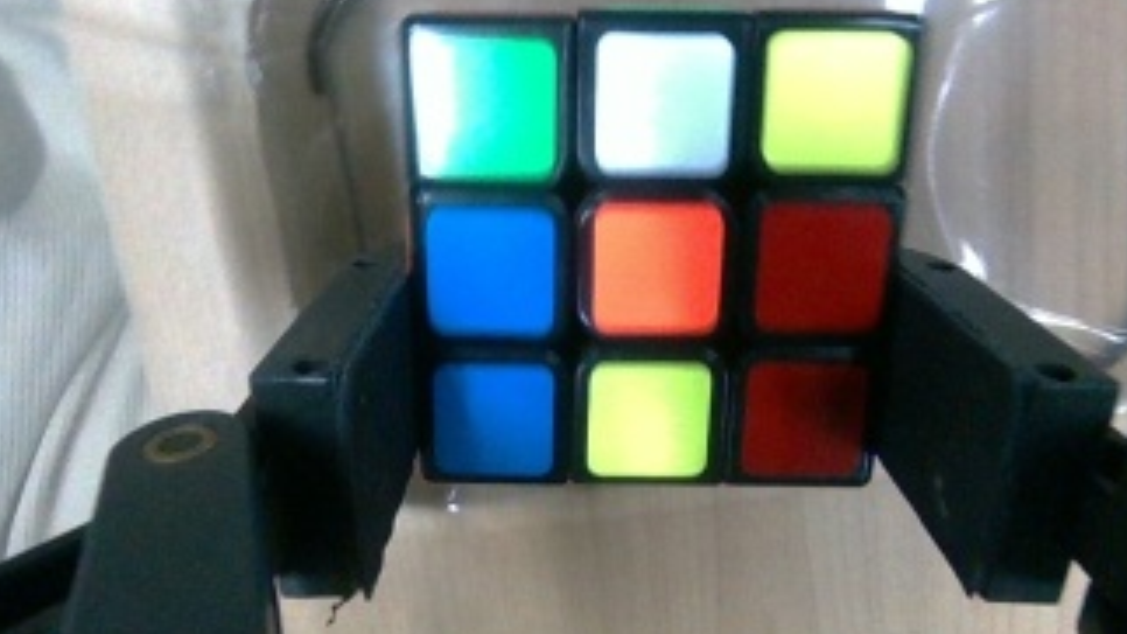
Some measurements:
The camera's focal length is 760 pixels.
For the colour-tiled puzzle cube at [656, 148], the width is 2.2 inches.
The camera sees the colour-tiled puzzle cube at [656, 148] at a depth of 3.4 inches.
